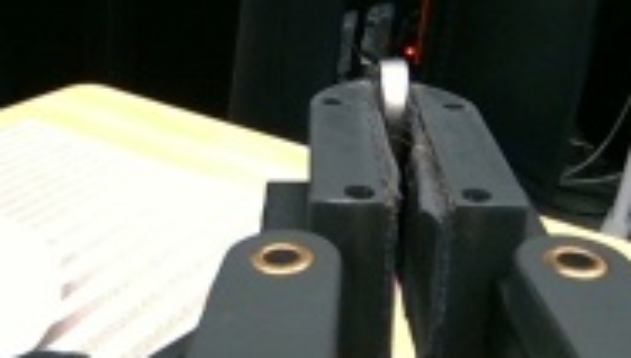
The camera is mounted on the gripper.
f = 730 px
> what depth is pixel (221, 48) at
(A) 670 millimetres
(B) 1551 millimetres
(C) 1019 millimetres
B
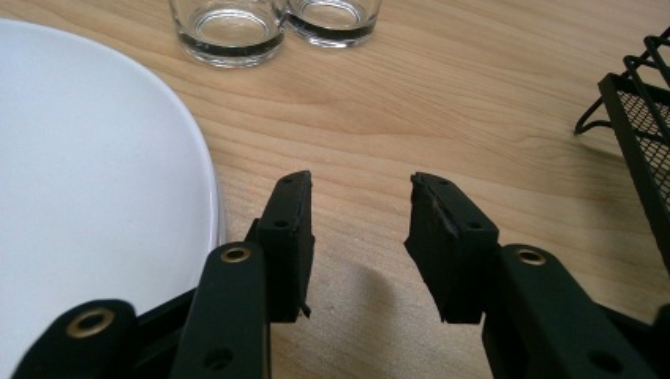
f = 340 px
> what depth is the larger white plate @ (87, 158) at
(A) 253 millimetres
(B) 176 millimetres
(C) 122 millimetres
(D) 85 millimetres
C
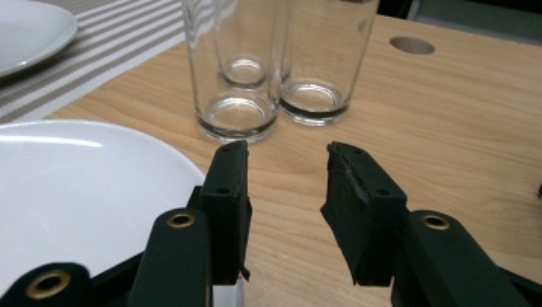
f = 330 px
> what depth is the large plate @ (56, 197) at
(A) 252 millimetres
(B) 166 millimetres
B
